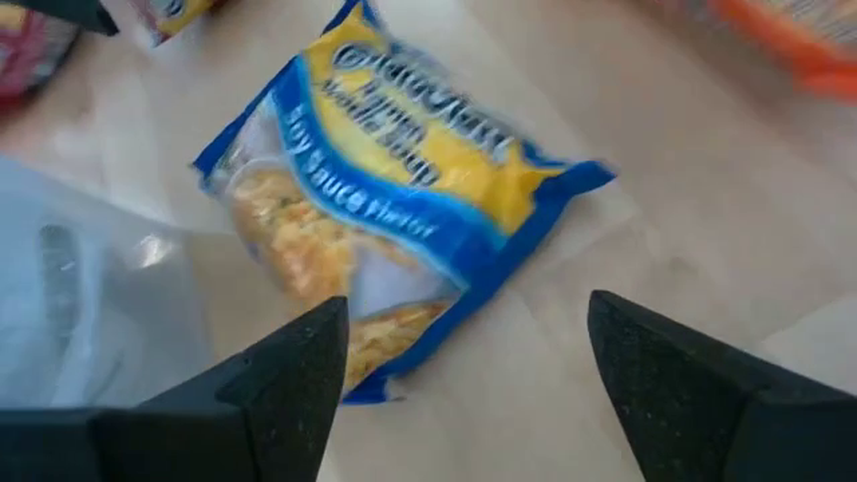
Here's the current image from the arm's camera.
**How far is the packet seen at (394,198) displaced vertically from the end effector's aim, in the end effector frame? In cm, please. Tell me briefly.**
2.0 centimeters up in the wrist view.

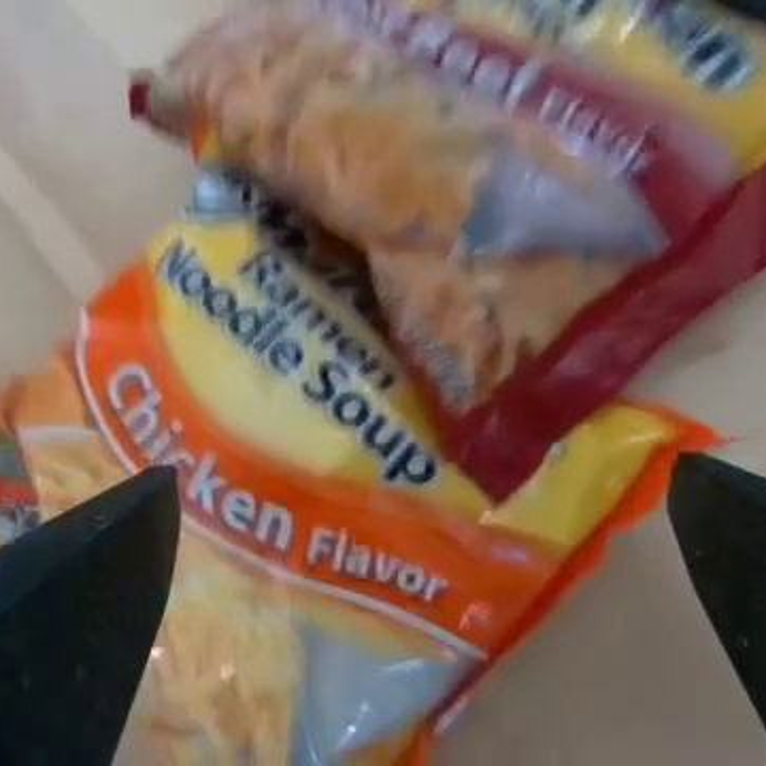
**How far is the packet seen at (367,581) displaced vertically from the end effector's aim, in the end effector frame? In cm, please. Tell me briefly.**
1.5 centimeters down in the wrist view.

